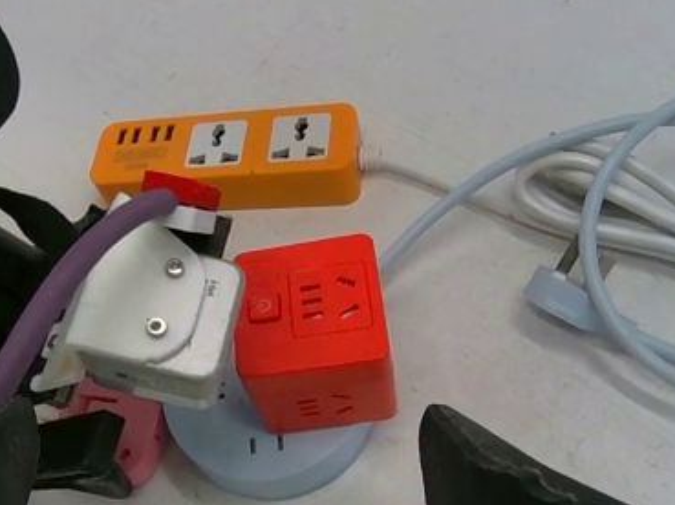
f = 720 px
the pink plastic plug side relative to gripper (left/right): left
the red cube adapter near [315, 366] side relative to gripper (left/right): right
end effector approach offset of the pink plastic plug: 104 millimeters
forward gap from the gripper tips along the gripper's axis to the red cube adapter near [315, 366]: 81 millimeters
